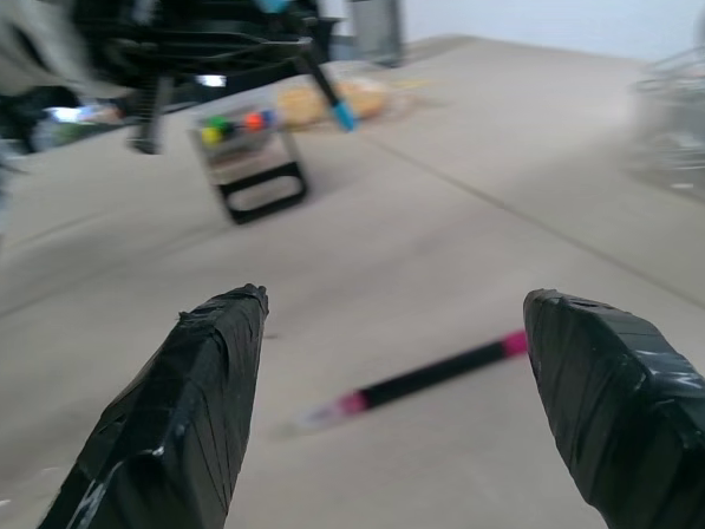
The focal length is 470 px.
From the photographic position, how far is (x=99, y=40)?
230 mm

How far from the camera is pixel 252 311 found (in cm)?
9.3

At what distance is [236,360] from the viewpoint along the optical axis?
79 mm

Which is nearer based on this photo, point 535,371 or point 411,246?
point 535,371

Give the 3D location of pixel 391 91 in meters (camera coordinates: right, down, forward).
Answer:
(0.045, -0.196, 0.531)

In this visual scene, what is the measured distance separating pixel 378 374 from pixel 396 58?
607 millimetres

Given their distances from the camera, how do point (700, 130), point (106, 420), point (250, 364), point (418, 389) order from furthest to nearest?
1. point (700, 130)
2. point (418, 389)
3. point (250, 364)
4. point (106, 420)

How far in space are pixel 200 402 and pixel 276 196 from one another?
13.84 inches

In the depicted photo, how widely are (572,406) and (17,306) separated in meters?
0.391

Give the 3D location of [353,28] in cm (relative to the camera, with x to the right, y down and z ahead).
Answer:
(0.2, -36.1, 71.4)

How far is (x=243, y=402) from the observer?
8.3 cm

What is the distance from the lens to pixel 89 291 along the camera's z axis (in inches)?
13.52

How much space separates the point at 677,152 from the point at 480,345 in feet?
0.713

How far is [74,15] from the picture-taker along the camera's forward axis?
22.3 cm

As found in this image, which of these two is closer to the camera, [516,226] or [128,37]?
[128,37]

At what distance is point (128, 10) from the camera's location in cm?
22.3

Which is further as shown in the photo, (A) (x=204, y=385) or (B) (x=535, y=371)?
(B) (x=535, y=371)

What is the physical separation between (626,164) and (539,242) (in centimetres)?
12.5

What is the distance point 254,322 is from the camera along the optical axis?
9.5 centimetres

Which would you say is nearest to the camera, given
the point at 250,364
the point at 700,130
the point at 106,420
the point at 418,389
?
the point at 106,420

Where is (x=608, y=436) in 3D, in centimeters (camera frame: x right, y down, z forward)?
(3.7, 2.5, 6.7)

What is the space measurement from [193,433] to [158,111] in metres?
0.231

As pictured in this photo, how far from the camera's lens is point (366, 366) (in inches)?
9.45
